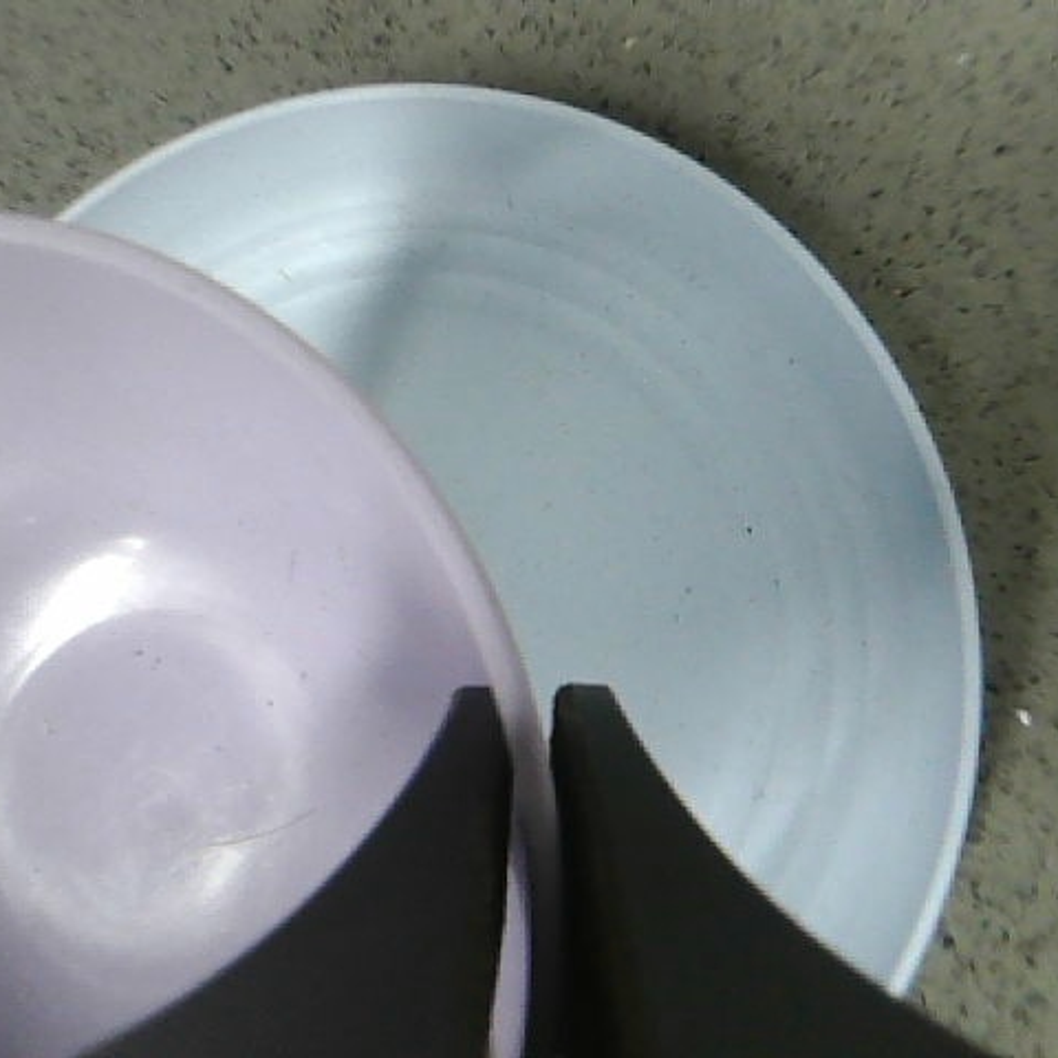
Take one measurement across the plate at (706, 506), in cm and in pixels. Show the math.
Real span ~ 18.1 cm
Edge pixels: (300, 97), (973, 776)
Span in the image = sqrt((973 - 300)**2 + (776 - 97)**2) = 956 px
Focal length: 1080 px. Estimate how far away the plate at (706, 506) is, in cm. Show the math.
Distance = focal length * real span / span in the image = 1080 * 18.1 / 956 = 20.4 cm
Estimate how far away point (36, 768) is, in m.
0.16
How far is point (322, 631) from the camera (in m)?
0.15
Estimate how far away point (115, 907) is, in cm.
15.3
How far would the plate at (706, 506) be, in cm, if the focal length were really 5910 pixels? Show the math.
Distance = focal length * real span / span in the image = 5910 * 18.1 / 956 = 111.9 cm
